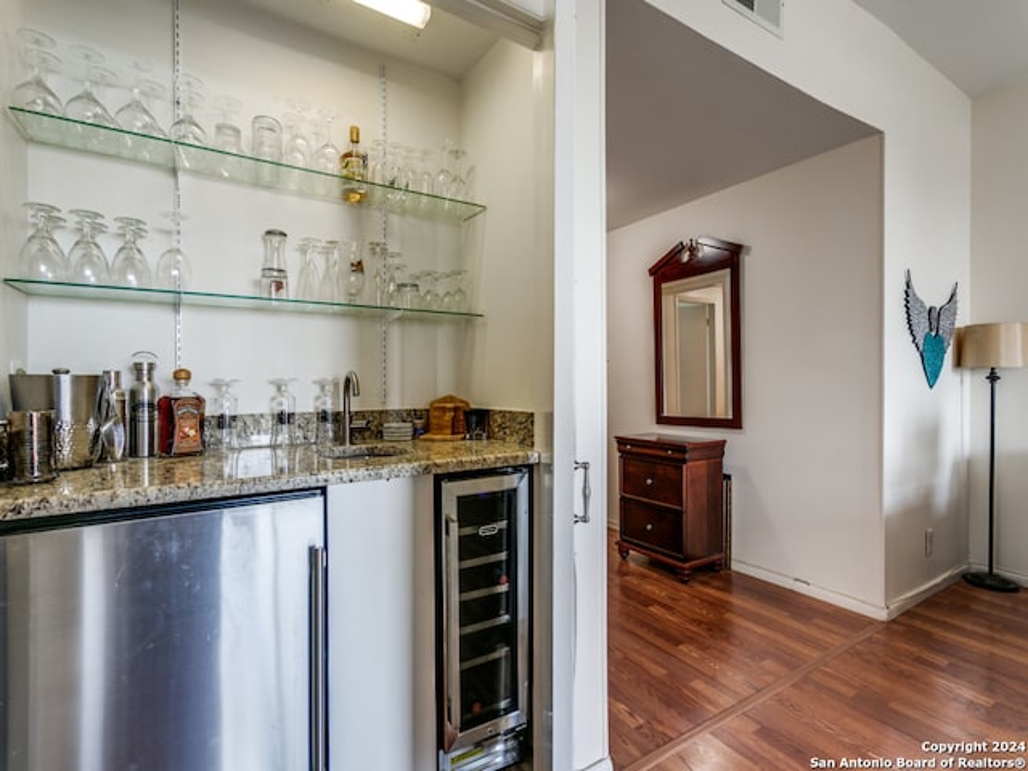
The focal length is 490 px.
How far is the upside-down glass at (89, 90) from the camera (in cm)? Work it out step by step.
Endpoints: (89, 47), (90, 123)
True size ~ 22.8 cm
Size in pixels = sqrt((90 - 89)**2 + (123 - 47)**2) = 76 px
Distance = focal length * true size / size in pixels = 490 * 22.8 / 76 = 147.0 cm
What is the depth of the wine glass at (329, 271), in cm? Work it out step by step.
Endpoints: (330, 240), (330, 302)
True size ~ 23.4 cm
Size in pixels = 302 - 240 = 62 px
Distance = focal length * true size / size in pixels = 490 * 23.4 / 62 = 184.9 cm
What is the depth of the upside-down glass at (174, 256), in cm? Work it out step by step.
Endpoints: (173, 211), (173, 290)
True size ~ 25.8 cm
Size in pixels = 290 - 211 = 79 px
Distance = focal length * true size / size in pixels = 490 * 25.8 / 79 = 160.0 cm
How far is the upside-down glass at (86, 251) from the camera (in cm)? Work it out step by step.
Endpoints: (85, 209), (89, 284)
True size ~ 21.8 cm
Size in pixels = sqrt((89 - 85)**2 + (284 - 209)**2) = 75 px
Distance = focal length * true size / size in pixels = 490 * 21.8 / 75 = 142.4 cm
